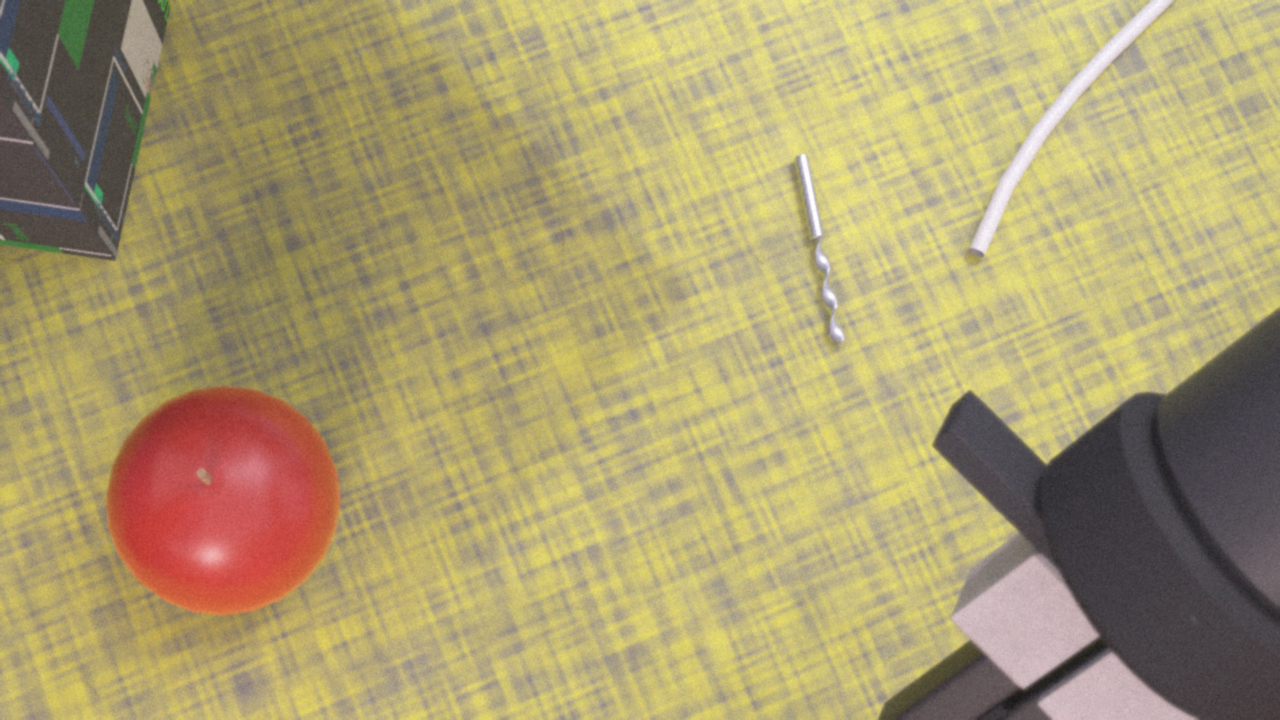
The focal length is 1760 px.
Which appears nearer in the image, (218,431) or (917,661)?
(218,431)

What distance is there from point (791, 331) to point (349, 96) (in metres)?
0.16

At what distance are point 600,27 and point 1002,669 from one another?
0.991 ft

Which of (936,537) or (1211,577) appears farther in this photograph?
(936,537)

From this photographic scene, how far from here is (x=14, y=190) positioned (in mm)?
497

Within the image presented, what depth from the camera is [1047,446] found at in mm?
562

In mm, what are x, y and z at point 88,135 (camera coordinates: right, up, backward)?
(-159, 65, -505)

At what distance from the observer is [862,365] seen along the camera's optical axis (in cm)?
56.4

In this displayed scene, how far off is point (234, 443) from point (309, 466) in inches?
0.88

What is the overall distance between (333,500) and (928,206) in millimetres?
218

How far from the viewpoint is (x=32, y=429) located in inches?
21.22

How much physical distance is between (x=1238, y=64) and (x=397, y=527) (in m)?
0.32

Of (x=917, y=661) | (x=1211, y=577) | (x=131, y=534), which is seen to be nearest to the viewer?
(x=1211, y=577)

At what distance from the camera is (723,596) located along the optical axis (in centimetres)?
54.2

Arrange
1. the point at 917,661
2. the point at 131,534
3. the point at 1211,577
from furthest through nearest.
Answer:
the point at 917,661
the point at 131,534
the point at 1211,577

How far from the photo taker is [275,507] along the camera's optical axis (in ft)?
1.58

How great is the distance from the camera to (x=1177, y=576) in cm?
31.0

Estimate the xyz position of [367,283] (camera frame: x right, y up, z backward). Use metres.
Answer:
(-0.087, 0.024, -0.558)

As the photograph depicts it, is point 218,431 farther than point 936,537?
No

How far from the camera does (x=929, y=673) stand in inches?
14.87

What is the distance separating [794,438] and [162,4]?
0.25 metres

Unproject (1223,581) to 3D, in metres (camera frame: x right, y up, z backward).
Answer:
(0.103, -0.039, -0.309)

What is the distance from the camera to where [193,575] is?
0.48m
